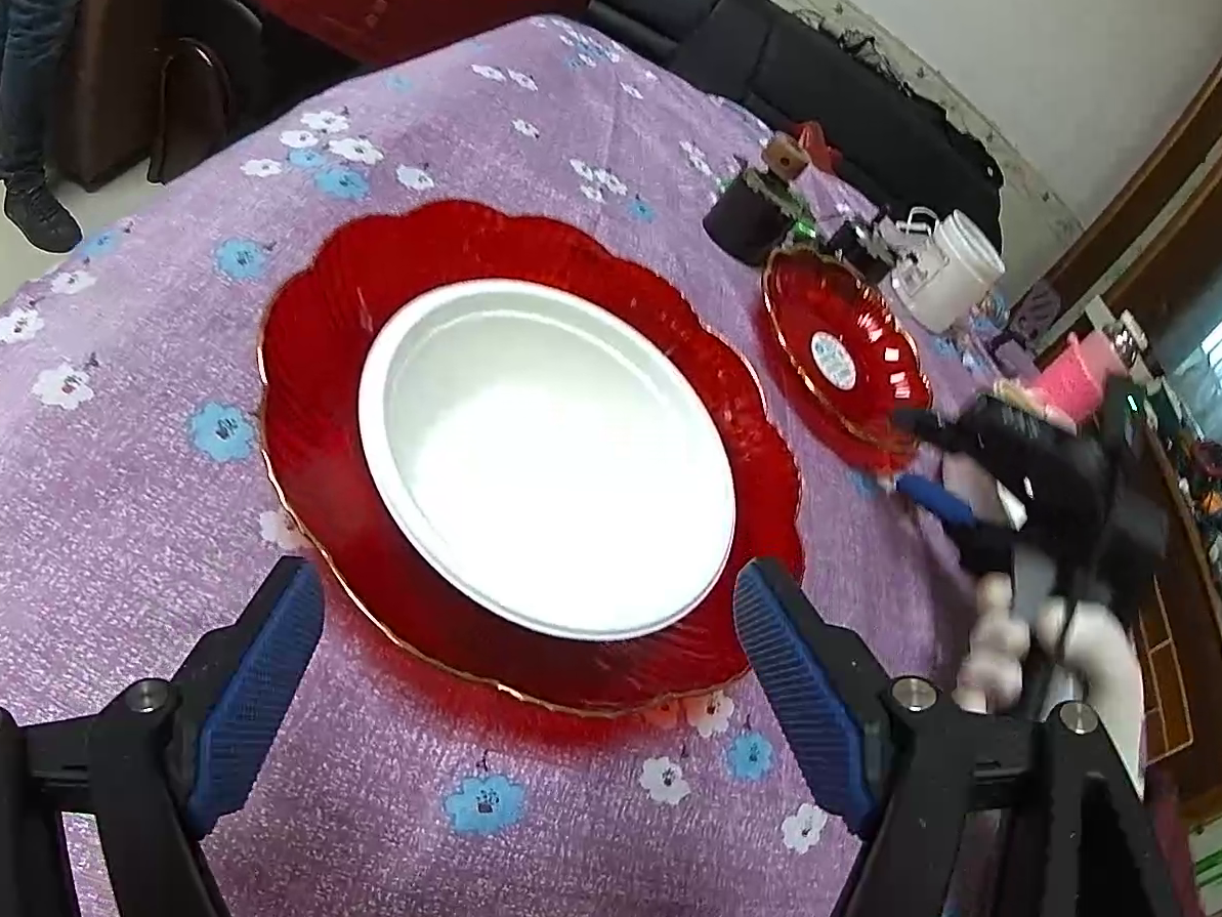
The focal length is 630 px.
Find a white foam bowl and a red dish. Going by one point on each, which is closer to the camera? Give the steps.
White foam bowl: at (542, 455), depth ≈ 23.5 cm
Red dish: at (326, 317), depth ≈ 19.1 cm
Comparison: 19.1 < 23.5
Answer: red dish
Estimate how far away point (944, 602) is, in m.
0.311
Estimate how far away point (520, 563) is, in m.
0.203
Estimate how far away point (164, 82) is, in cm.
107.0
